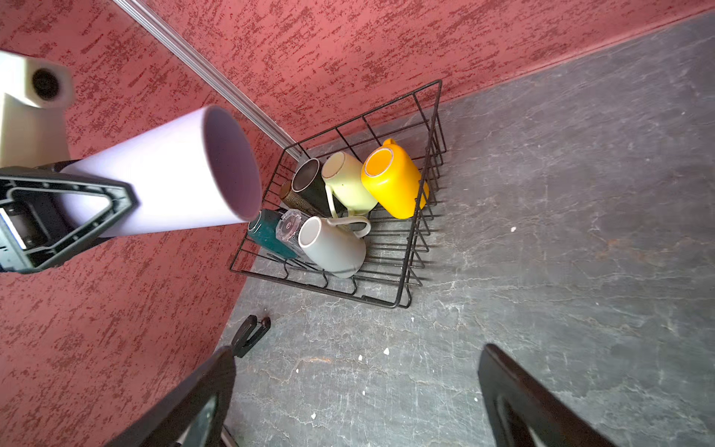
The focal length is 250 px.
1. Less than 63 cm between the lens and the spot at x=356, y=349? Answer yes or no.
yes
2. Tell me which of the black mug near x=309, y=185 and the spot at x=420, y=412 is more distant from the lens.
the black mug near x=309, y=185
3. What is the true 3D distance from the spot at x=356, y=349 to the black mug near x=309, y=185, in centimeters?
28.7 cm
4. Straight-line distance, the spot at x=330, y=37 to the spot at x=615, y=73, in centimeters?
47.7 cm
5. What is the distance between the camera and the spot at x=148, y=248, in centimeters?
62.2 cm
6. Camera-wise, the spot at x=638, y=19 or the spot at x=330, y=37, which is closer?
the spot at x=638, y=19
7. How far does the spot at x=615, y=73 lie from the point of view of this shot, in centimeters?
34.9 cm
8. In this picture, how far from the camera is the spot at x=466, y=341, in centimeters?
31.7 cm
